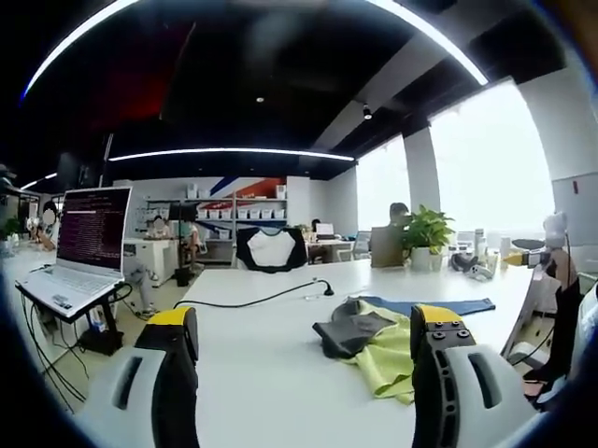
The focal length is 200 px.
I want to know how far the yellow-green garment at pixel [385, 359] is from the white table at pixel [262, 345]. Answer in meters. The distance is about 0.25 metres.
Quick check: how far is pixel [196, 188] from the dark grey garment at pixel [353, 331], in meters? Close to 5.46 metres.
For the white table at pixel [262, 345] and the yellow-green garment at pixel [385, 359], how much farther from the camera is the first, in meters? That's about 0.09 metres.
